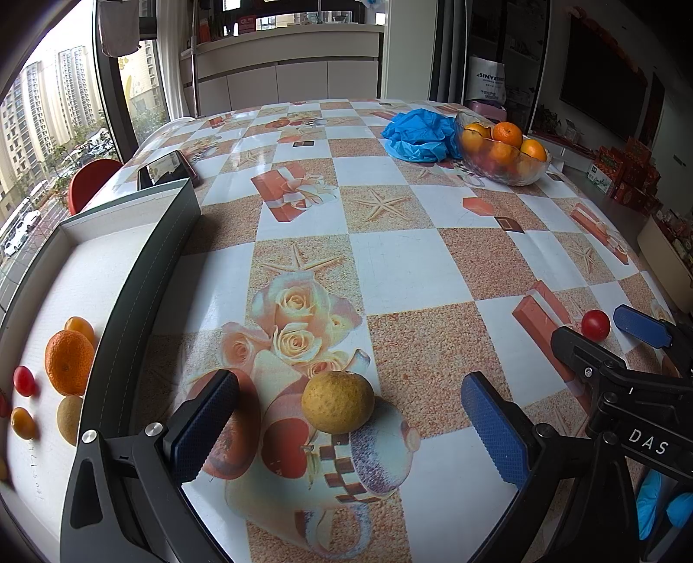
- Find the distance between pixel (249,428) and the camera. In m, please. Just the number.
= 0.099
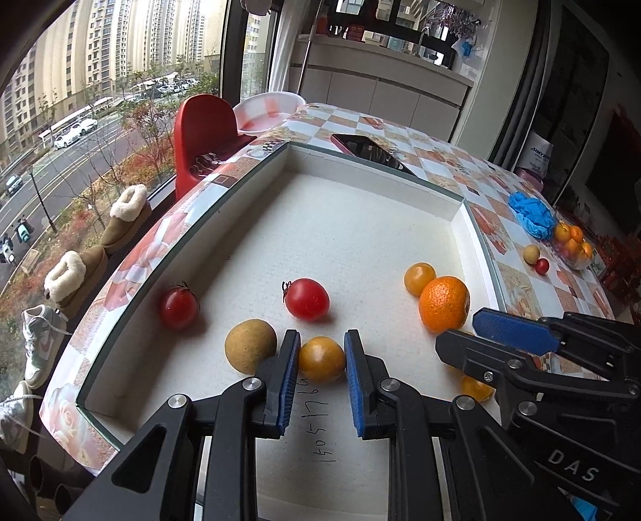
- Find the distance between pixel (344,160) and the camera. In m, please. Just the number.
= 0.244
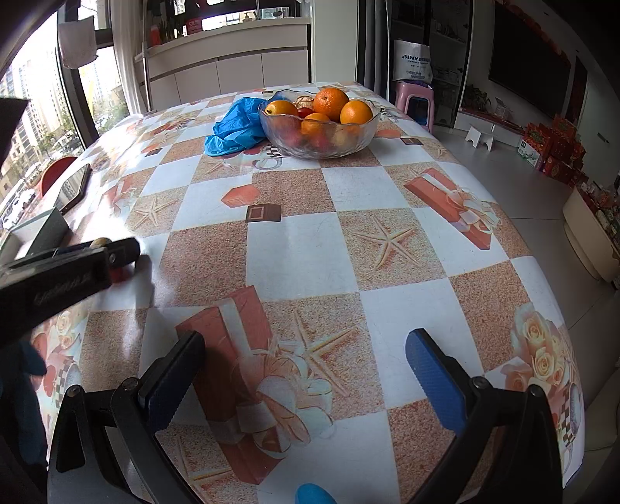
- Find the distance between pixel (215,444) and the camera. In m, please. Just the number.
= 0.081
